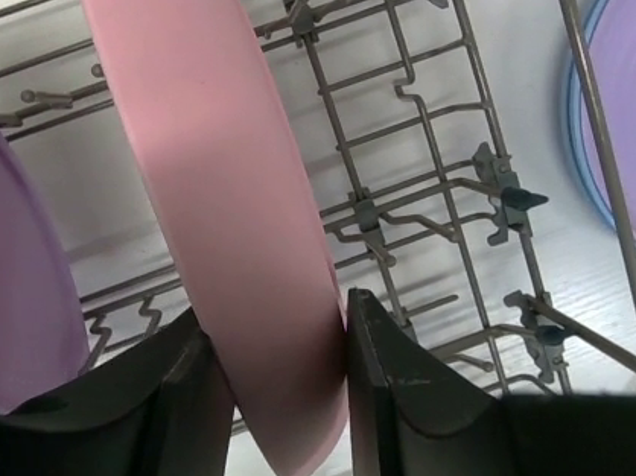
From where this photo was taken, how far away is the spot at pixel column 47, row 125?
12.4 in
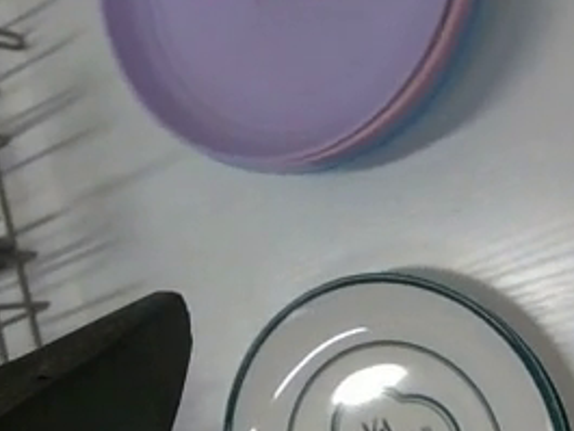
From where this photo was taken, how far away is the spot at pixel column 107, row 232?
20.6 in
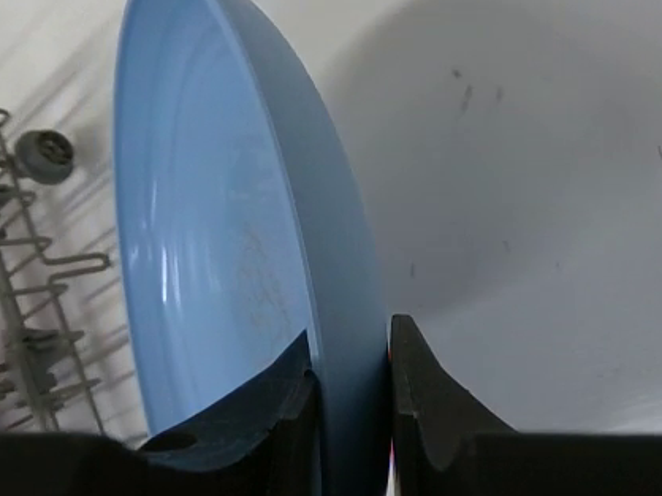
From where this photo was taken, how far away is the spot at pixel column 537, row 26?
10.0 in
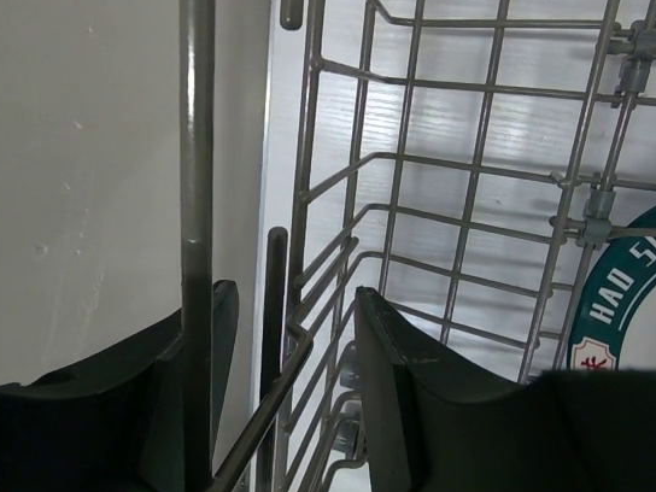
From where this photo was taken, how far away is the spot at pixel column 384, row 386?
3.5 in
